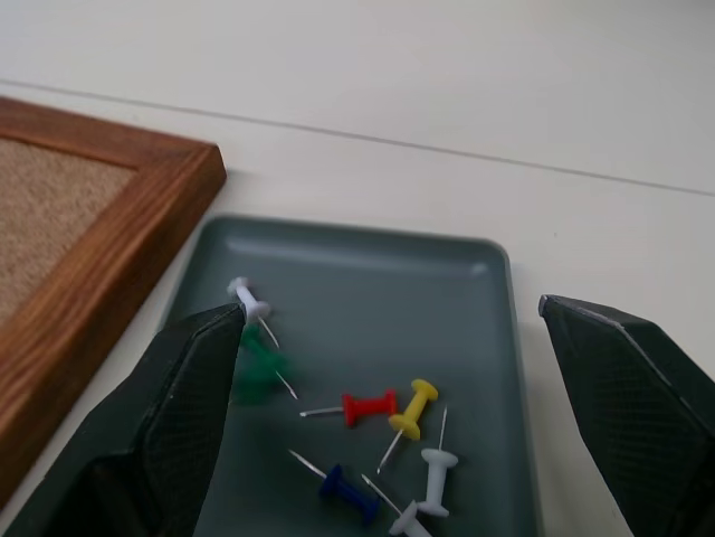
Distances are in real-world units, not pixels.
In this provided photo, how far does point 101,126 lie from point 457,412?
0.153m

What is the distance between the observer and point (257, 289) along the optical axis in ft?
0.430

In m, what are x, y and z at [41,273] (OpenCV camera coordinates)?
(-0.085, 0.001, 0.119)

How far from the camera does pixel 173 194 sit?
13.7cm

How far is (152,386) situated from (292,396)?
56 mm

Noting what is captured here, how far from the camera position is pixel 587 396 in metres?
0.082

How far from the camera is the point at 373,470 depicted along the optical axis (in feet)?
0.341

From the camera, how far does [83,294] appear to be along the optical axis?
0.373 feet

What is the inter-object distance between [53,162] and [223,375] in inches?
4.51

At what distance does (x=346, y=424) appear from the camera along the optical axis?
0.361 feet

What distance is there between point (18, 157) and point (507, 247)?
0.171 meters

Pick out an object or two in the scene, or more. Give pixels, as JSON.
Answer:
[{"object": "small dark-grey tray", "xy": [369, 290]}]

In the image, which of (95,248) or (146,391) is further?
(95,248)

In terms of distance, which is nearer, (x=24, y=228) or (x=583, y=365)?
(x=583, y=365)

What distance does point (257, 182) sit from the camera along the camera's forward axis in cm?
16.2

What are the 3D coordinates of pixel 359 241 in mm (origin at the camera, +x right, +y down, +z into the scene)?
(3, -10, 143)

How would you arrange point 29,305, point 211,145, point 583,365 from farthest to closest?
point 211,145
point 29,305
point 583,365

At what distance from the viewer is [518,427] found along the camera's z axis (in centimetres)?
10.2
